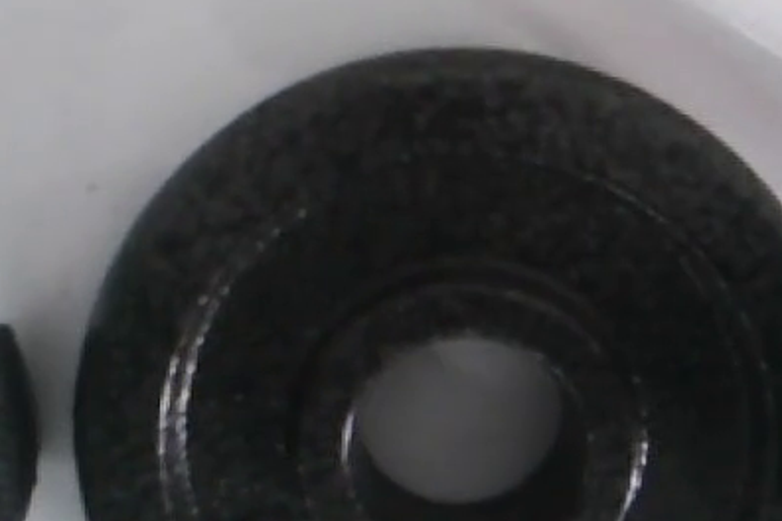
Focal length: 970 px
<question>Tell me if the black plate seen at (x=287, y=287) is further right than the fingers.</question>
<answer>No.</answer>
